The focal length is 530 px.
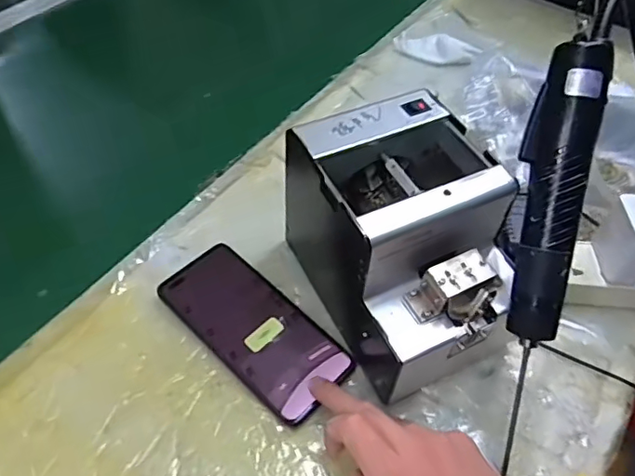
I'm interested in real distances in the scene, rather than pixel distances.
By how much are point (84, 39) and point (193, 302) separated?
82.4cm

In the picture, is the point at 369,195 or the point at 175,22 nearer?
the point at 369,195

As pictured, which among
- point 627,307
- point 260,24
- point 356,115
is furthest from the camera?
point 260,24

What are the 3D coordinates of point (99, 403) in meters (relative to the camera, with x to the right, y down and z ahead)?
(-0.162, 0.122, 0.396)

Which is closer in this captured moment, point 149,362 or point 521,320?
point 521,320

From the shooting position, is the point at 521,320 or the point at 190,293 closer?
the point at 521,320

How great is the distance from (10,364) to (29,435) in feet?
0.209

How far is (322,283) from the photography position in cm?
46.6

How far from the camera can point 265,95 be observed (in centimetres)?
99.6

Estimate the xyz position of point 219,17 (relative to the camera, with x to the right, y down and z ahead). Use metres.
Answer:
(-0.186, -0.420, 1.014)

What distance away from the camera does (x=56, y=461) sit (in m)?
0.370

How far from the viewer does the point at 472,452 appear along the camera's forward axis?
35.4 centimetres

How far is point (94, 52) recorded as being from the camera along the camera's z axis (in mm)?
1050

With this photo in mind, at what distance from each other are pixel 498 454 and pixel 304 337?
16.8 cm

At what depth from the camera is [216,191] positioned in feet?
1.795

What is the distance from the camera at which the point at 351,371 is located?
426 millimetres

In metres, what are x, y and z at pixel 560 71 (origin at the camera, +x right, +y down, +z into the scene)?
(0.156, -0.107, 0.344)

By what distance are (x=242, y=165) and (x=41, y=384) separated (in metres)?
0.282

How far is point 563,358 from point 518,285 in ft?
0.403

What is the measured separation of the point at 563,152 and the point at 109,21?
0.960m

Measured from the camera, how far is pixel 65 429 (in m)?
0.384

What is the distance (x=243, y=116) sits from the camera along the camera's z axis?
1013mm

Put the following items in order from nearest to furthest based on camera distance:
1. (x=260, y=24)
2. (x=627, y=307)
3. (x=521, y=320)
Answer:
1. (x=521, y=320)
2. (x=627, y=307)
3. (x=260, y=24)
